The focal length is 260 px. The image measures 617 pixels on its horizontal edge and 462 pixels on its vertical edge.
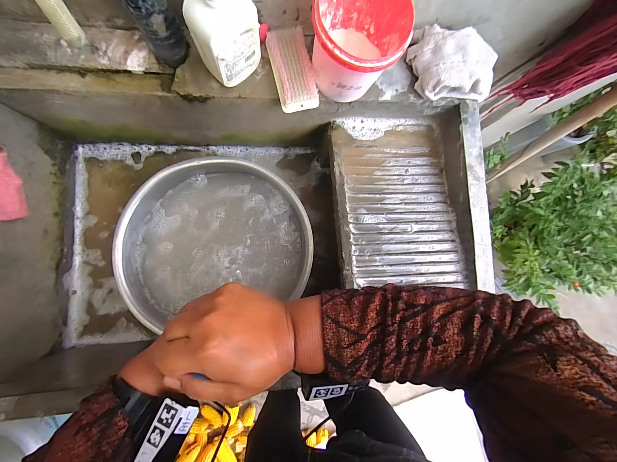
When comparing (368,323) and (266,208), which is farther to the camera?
(266,208)

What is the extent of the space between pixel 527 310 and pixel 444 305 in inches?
2.44

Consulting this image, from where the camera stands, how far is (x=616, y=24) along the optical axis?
0.400 m

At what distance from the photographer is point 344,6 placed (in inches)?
15.56

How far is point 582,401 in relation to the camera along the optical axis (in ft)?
0.529

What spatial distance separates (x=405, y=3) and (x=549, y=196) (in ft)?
3.090

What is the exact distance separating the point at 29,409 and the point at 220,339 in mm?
403

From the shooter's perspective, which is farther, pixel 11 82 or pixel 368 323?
pixel 11 82

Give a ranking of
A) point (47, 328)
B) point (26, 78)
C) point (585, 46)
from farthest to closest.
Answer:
point (47, 328)
point (585, 46)
point (26, 78)

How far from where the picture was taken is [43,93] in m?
0.410

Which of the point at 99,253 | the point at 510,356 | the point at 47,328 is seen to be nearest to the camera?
the point at 510,356

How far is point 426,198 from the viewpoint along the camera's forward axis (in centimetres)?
51.5

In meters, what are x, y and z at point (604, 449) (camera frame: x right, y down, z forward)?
(0.165, 0.122, 0.145)

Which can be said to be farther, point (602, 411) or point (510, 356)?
point (510, 356)

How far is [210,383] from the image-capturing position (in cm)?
20.7

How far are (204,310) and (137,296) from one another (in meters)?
0.384

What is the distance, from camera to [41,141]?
1.648 ft

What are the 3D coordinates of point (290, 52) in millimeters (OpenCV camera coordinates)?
(-29, -288, 418)

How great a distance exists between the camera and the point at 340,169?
50.7 cm

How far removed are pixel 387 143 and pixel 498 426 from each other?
47.2 centimetres

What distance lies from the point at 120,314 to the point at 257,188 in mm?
420

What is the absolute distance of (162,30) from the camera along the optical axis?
0.368 m

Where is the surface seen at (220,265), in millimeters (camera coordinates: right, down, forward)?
(-184, 72, 544)
